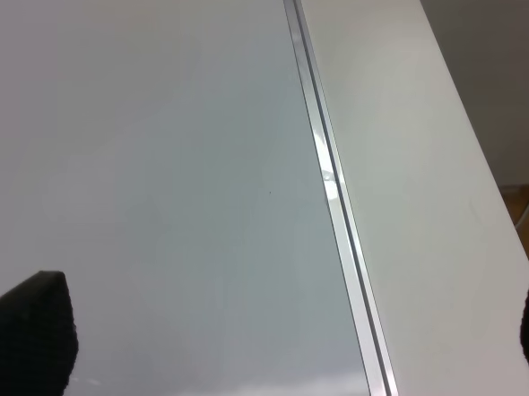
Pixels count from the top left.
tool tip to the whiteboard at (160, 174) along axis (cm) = 31
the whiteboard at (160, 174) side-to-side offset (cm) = left: 10
